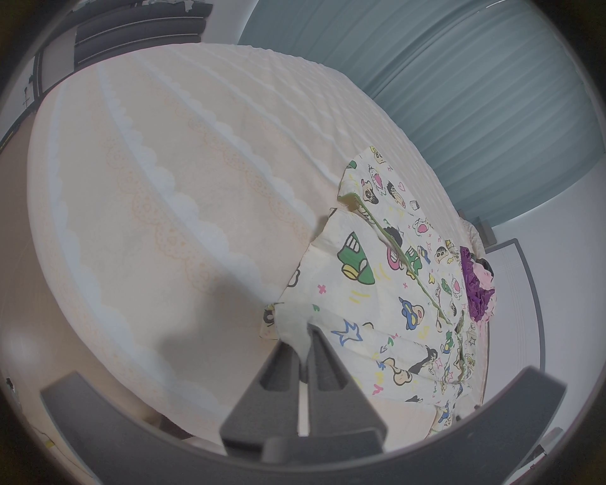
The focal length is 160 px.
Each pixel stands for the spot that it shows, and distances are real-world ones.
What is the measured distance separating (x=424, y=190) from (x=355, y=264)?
0.55 meters

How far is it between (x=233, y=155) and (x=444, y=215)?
0.80 m

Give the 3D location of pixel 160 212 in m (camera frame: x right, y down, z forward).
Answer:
(-0.090, -0.019, 0.083)

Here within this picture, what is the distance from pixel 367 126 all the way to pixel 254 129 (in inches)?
16.13

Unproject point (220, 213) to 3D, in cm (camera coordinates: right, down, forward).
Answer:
(-5.7, -2.0, 10.5)

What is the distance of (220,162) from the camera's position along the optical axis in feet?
0.39

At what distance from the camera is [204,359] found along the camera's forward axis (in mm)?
70

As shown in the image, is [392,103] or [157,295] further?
[392,103]

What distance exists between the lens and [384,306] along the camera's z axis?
0.496 feet

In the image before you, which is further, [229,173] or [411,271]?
[411,271]

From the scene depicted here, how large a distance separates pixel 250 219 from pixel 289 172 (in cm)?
7.2

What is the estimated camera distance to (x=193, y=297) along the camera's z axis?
0.08 meters

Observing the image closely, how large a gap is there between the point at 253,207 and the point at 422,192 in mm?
562

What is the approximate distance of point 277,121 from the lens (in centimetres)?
18.2

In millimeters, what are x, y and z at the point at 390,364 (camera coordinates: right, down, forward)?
(84, 116, 121)

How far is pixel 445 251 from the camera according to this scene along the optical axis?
1.070 feet

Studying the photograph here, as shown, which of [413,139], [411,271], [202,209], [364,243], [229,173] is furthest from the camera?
[413,139]

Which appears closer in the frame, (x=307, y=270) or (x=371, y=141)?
(x=307, y=270)

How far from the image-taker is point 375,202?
0.21 m

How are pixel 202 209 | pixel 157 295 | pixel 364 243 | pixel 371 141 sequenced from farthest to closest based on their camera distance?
1. pixel 371 141
2. pixel 364 243
3. pixel 202 209
4. pixel 157 295

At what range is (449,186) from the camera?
115.4 cm

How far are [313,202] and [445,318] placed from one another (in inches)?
12.71

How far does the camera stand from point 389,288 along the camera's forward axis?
0.16 m
